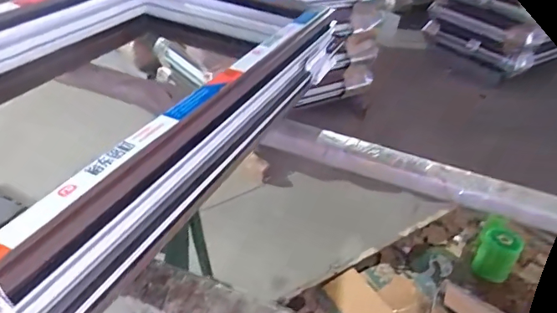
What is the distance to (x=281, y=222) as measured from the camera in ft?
6.257

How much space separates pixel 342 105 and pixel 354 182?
482mm

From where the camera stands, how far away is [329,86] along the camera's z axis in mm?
2106

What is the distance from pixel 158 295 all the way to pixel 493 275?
2.071 feet

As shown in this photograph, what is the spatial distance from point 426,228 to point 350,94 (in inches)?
55.65

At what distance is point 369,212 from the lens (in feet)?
6.238

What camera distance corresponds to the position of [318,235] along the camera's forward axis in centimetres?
190.0

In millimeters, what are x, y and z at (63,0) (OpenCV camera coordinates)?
(-380, -276, 855)

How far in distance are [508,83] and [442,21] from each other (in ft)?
1.681

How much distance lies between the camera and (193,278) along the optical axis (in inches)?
21.20

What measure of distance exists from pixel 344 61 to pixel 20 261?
178.4cm

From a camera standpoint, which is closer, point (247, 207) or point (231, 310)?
point (231, 310)

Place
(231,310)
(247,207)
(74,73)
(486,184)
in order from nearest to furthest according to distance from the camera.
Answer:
(231,310)
(486,184)
(74,73)
(247,207)

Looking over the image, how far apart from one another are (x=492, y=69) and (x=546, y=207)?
1.978 meters

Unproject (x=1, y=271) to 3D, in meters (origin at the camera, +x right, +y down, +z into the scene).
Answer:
(-0.217, 0.090, 0.378)

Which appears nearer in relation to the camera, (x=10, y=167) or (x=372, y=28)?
(x=10, y=167)

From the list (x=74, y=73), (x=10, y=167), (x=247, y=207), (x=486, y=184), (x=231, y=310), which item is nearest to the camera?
(x=231, y=310)

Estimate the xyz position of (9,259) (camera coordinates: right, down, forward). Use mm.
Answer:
(-213, 82, 383)

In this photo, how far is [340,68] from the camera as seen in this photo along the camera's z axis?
2.058 metres

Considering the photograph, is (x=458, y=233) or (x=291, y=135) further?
(x=458, y=233)

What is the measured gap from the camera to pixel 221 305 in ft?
1.688

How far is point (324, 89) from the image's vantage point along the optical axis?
2.114 meters

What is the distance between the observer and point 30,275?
39.2 centimetres
